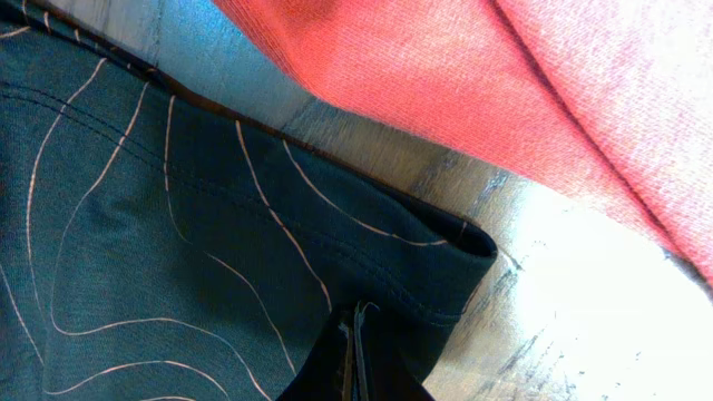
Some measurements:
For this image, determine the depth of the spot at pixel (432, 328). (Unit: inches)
3.5 inches

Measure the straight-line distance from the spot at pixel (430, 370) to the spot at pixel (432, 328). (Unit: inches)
0.6 inches

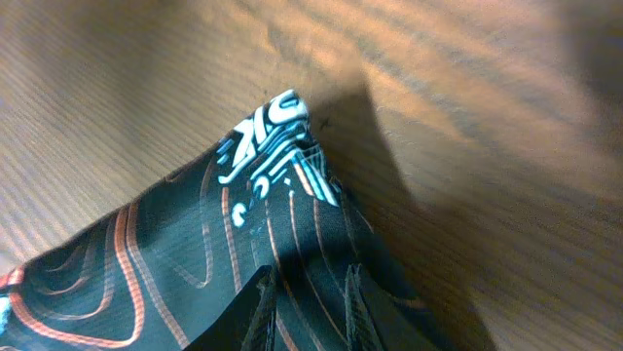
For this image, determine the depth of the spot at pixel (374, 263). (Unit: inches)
4.5 inches

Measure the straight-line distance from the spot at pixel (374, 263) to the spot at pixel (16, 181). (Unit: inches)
9.2 inches

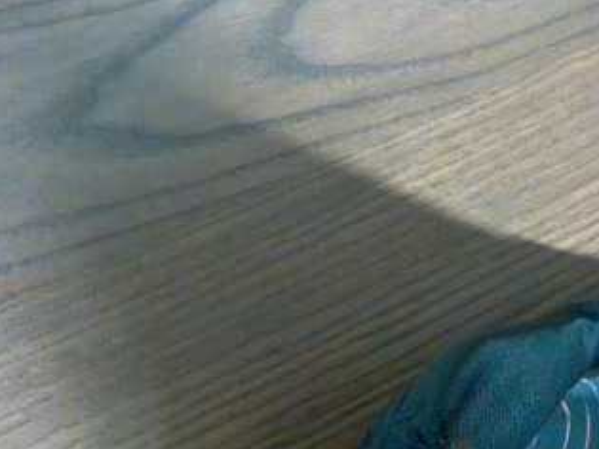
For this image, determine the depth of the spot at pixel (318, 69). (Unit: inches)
11.4 inches

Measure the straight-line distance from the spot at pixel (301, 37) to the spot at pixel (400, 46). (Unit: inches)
1.8 inches

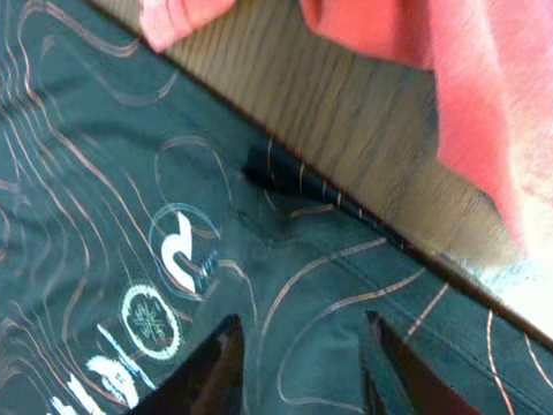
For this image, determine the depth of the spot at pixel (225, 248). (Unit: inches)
6.4 inches

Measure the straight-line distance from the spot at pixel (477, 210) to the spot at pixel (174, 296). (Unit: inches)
5.5 inches

